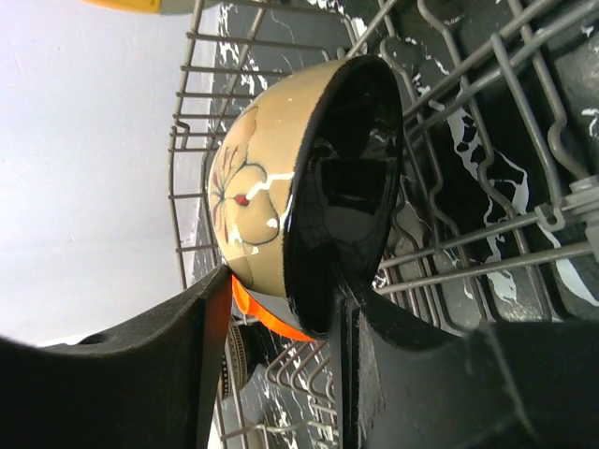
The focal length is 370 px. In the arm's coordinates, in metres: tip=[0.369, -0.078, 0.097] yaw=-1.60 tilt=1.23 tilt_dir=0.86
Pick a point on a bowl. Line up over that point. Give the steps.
Bowl: at (304, 170)
Where the gripper would land: (369, 255)
Gap right in the picture ≈ 0.038 m (measured parallel to the ground, though from here the point appears left of the landing spot)
Gap up in the picture ≈ 0.043 m
Picture right, in the arm's axes = (cos(yaw), sin(yaw)) = (cos(-1.60), sin(-1.60)) = (-0.029, -1.000)
Picture up, in the arm's axes = (-sin(yaw), cos(yaw)) = (1.000, -0.029)
Move = gap right × picture right + gap up × picture up = 0.038 × (-0.029, -1.000) + 0.043 × (1.000, -0.029) = (0.042, -0.039) m
Goal = tip + move = (0.369, -0.078) + (0.042, -0.039) = (0.411, -0.117) m
Distance to move = √(0.042² + (-0.039)²) = 0.057 m
Already lined up (within 0.02 m)? 0.057 ≥ 0.02, so no
